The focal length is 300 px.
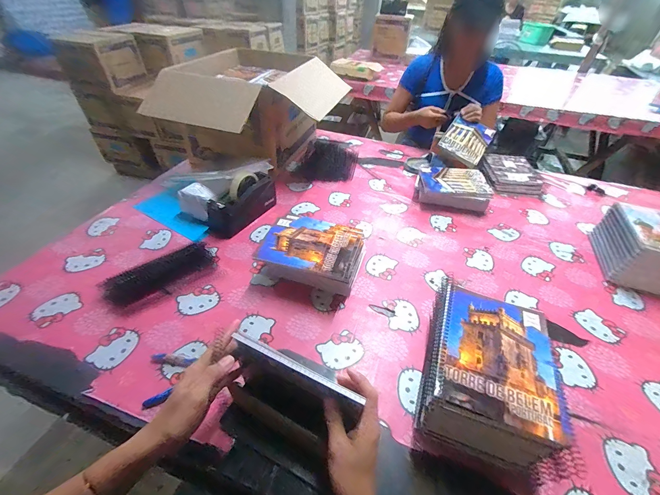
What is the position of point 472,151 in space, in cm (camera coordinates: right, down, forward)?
(49.9, -33.5, 105.4)

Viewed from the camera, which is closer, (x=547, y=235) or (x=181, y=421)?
(x=181, y=421)

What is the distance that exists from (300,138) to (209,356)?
957 millimetres

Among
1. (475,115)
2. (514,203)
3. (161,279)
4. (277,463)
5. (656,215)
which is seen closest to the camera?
(277,463)

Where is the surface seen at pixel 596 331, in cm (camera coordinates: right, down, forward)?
(55.6, 17.5, 62.9)

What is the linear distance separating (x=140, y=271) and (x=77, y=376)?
0.744 ft

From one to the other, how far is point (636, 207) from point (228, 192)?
3.466 ft

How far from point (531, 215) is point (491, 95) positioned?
613 mm

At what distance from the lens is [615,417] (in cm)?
50.3

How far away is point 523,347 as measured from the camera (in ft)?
1.424

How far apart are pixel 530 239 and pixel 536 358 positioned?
542mm

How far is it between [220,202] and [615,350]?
92.7 cm

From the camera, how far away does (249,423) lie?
458 mm

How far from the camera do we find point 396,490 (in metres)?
0.418

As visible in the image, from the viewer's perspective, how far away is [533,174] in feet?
3.485

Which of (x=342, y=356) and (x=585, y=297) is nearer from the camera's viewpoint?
(x=342, y=356)

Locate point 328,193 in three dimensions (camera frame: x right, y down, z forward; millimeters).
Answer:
(-5, -176, 985)

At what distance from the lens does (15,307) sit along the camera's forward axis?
0.628 metres

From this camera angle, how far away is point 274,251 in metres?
0.633

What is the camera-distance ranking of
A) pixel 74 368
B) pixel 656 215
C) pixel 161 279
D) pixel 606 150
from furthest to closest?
pixel 606 150
pixel 656 215
pixel 161 279
pixel 74 368

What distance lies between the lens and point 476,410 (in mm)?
369

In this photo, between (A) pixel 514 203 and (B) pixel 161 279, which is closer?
(B) pixel 161 279

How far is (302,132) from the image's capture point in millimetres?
1162
